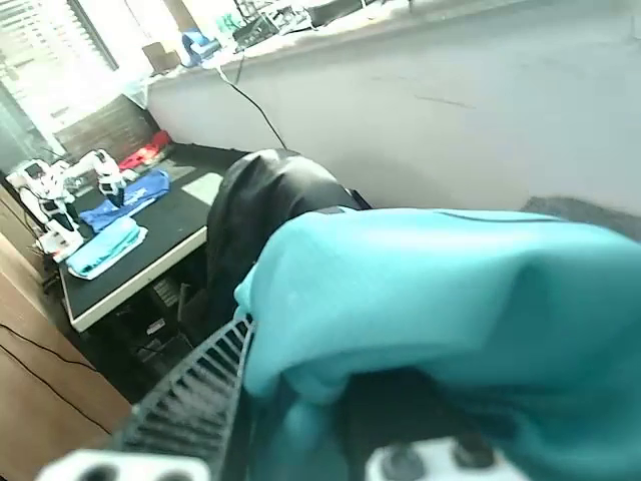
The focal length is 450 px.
The surface at (38,82) lies at roughly 192.2 centimetres from the camera.
The surface at (55,413) appears at a camera distance of 130.0 centimetres.
The camera is separated from the surface at (518,204) by 61.8 centimetres.
The real-world distance between the surface at (38,82) and the surface at (380,434) is approximately 230.8 centimetres.
The distance between the lens and the surface at (126,145) is 207.7 centimetres.
Seen from the camera, the surface at (380,434) lies at a depth of 8.2 centimetres.
The photo places the surface at (256,129) at a depth of 113.1 centimetres.
The distance between the camera and the surface at (85,279) comes out to 110.3 centimetres.
